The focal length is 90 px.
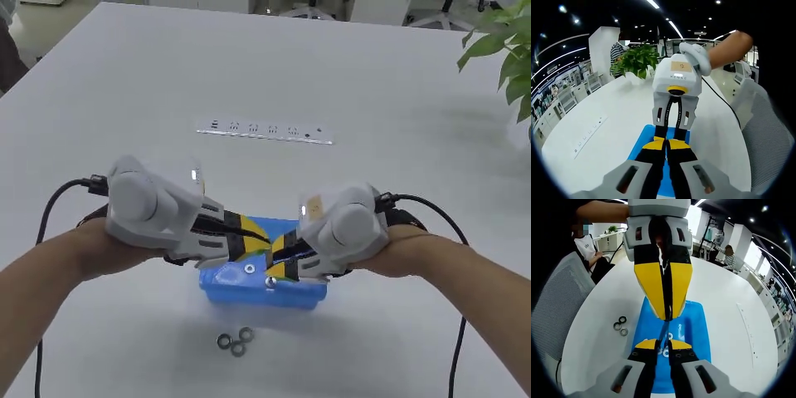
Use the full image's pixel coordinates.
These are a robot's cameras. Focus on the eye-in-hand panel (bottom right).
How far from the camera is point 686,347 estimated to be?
81 mm

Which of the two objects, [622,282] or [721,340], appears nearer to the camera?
[721,340]

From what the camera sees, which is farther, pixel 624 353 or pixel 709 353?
pixel 624 353

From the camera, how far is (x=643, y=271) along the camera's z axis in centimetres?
6.3

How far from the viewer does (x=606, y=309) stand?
0.189 meters

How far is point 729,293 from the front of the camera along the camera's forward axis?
1.092 feet

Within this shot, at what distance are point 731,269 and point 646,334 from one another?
2130 mm

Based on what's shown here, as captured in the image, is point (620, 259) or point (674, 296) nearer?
point (674, 296)

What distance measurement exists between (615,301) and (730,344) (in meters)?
0.344

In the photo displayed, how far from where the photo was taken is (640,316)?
0.142m

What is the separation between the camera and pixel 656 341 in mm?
100

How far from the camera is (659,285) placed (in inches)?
2.55

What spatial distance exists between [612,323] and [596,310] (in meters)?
0.068

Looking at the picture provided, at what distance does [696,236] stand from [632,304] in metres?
4.224

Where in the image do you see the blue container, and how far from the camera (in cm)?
[696,323], 17.3 cm

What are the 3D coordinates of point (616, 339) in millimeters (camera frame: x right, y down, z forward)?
(-97, 81, 148)

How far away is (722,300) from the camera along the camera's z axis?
292 millimetres

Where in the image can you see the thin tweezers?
[664,330]

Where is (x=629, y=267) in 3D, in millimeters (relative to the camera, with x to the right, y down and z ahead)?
(-149, -143, 340)
